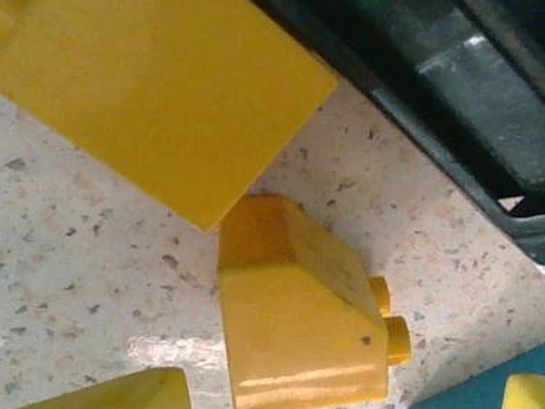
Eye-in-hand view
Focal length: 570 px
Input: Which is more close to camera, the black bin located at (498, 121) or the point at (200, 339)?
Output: That would be the black bin located at (498, 121).
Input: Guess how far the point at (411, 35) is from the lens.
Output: 7.4cm.
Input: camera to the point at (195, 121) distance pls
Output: It's roughly 8.3cm from the lens.
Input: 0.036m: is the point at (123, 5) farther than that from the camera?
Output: yes
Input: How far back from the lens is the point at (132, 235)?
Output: Roughly 12.5cm.
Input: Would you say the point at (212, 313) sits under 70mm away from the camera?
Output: no
